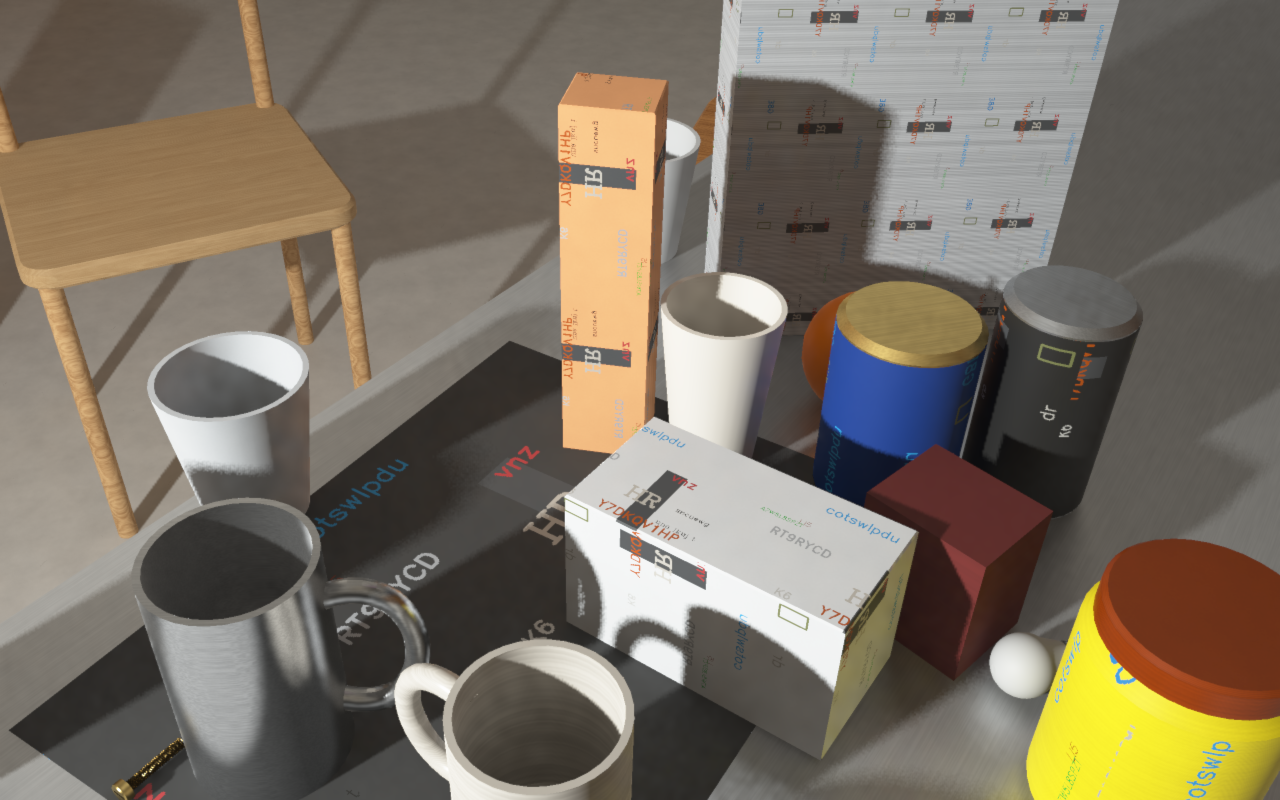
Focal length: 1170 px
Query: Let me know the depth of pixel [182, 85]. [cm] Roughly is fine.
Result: Depth: 311 cm.
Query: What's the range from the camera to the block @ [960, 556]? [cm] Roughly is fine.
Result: The depth is 50 cm.
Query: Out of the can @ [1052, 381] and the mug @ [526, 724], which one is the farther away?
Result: The can is the more distant one.
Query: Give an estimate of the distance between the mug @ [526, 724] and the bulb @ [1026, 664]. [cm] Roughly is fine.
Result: approx 22 cm
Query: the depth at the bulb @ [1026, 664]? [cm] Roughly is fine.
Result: 51 cm or so.
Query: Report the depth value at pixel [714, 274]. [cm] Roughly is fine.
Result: Pixel [714, 274] sits about 63 cm away.
